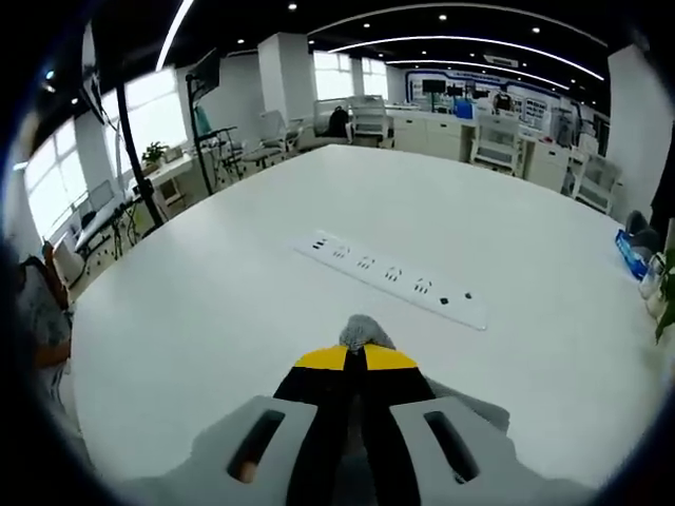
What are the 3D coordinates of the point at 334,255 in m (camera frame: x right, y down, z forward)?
(-0.020, 0.014, 0.321)

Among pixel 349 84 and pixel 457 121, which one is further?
pixel 349 84

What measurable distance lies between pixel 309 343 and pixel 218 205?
494 millimetres

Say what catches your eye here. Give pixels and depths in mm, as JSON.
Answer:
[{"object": "white power strip", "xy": [396, 283], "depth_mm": 269}]

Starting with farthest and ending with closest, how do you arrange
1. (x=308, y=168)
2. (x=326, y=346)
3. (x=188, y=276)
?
(x=308, y=168), (x=188, y=276), (x=326, y=346)

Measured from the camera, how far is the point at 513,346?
0.566 feet

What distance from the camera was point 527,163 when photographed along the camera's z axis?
5.328ft

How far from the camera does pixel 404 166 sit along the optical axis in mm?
626

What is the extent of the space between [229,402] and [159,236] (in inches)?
19.93

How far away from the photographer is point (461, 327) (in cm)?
20.6

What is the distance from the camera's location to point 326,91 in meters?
4.597

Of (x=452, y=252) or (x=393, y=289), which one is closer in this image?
(x=393, y=289)

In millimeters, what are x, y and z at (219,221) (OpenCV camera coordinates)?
(-293, -54, 446)

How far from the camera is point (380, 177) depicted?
0.556 meters

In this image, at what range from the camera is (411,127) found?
85.71 inches

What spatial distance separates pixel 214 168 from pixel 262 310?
6.801ft

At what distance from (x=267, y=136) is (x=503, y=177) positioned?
3301mm

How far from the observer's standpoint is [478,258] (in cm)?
28.7
